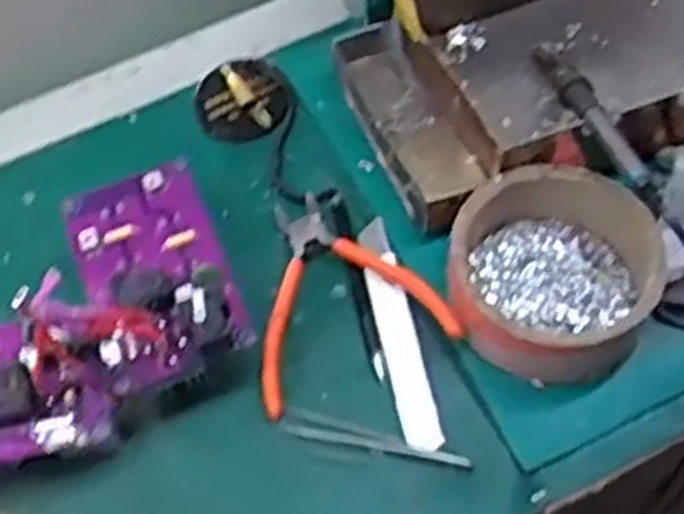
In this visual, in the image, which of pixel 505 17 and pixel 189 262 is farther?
pixel 505 17

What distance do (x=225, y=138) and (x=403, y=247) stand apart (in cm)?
15.5

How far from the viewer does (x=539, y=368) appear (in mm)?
579

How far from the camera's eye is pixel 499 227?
0.658 m

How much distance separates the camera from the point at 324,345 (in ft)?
2.052

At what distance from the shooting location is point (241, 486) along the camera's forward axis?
1.892ft

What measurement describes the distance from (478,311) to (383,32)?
0.782 ft

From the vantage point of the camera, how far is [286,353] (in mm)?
624

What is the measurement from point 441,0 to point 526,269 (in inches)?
9.22

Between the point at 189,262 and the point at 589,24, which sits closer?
the point at 189,262

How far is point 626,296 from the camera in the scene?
62.1 cm

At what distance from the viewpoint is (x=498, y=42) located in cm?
72.8

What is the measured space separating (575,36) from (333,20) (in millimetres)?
181

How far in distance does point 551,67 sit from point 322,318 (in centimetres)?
23.5

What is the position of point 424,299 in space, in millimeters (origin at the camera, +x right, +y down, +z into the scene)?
(50, 26, 609)

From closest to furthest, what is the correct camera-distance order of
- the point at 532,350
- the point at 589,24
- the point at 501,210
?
the point at 532,350 → the point at 501,210 → the point at 589,24

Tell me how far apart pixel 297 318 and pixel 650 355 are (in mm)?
217

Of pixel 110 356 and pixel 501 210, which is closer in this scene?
pixel 110 356

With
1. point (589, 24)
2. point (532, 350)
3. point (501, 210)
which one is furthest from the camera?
point (589, 24)

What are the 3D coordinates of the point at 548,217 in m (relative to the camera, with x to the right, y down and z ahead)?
(0.133, -0.026, 0.645)

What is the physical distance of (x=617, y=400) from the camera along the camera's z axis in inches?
23.29

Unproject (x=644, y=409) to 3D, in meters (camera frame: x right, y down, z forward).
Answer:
(0.178, 0.089, 0.591)

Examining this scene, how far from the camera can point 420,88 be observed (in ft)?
2.296
